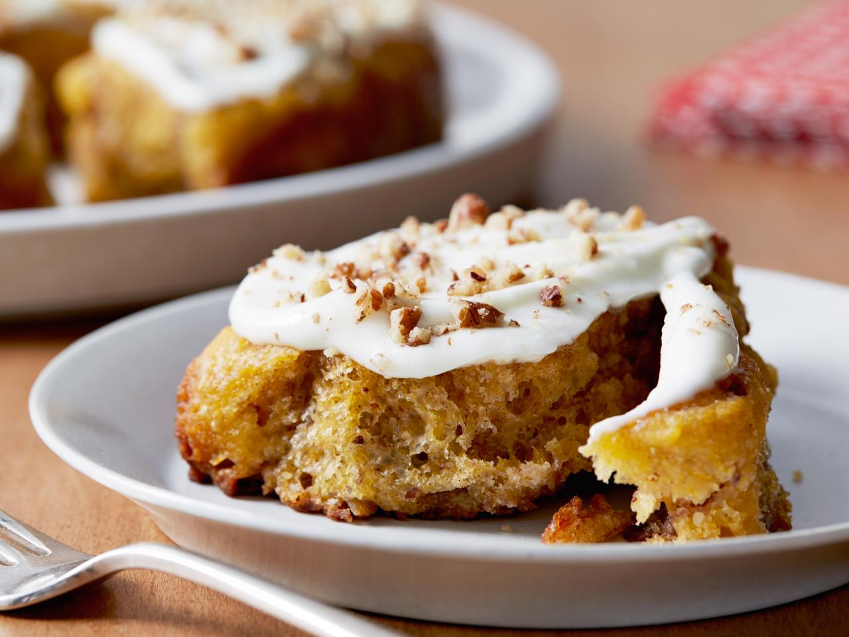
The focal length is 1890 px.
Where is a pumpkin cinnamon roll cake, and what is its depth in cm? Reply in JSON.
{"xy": [495, 378], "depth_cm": 29.9}
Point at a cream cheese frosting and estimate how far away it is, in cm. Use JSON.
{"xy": [497, 293], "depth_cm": 29.9}
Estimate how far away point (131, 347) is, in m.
0.352
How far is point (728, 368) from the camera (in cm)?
28.3
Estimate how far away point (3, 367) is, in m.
0.402
